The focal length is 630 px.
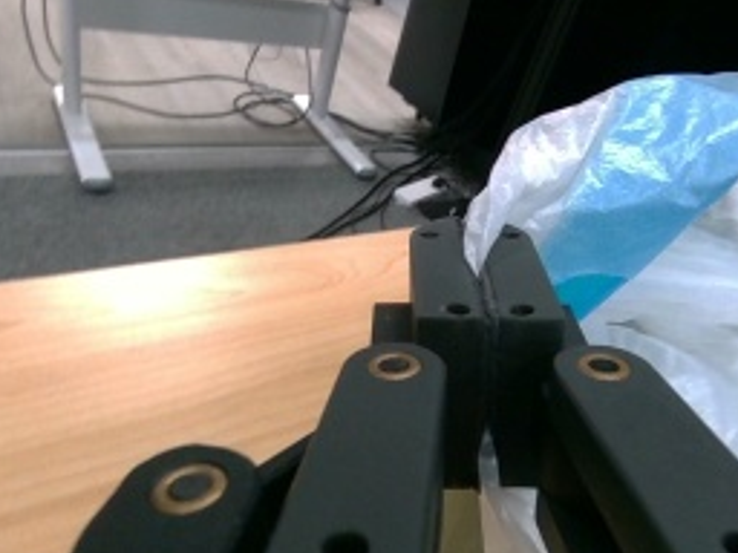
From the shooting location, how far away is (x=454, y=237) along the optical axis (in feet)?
0.370

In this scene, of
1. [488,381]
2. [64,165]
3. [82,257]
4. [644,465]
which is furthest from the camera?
[64,165]

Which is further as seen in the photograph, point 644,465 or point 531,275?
point 531,275

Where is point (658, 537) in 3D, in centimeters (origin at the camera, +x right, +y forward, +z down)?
(2.5, 5.1, 2.2)

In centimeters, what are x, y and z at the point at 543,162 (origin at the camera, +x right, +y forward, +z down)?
(3.6, 12.8, -2.4)

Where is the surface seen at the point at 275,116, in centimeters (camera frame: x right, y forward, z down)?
(-30.3, 211.4, -52.8)

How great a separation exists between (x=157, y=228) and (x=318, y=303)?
115.1cm

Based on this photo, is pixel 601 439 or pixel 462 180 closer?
pixel 601 439

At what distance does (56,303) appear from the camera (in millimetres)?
404

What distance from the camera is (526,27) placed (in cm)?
163.7

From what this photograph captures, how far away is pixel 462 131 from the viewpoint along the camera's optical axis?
1.963 metres

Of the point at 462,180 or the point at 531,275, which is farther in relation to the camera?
the point at 462,180

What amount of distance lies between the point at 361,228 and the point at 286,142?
0.463 m

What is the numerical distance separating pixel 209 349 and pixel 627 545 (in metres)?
0.366

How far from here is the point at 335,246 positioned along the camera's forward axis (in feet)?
1.723

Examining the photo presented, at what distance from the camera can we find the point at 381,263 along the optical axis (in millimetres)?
521

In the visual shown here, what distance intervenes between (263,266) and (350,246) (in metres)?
0.083

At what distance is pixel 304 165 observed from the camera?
1.919 meters

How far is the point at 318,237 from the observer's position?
64.30 inches

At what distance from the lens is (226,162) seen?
1.815 meters

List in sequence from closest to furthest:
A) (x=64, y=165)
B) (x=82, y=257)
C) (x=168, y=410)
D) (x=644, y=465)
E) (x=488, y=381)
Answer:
(x=644, y=465) < (x=488, y=381) < (x=168, y=410) < (x=82, y=257) < (x=64, y=165)

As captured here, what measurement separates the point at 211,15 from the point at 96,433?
66.48 inches

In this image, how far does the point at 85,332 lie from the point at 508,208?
1.098 feet
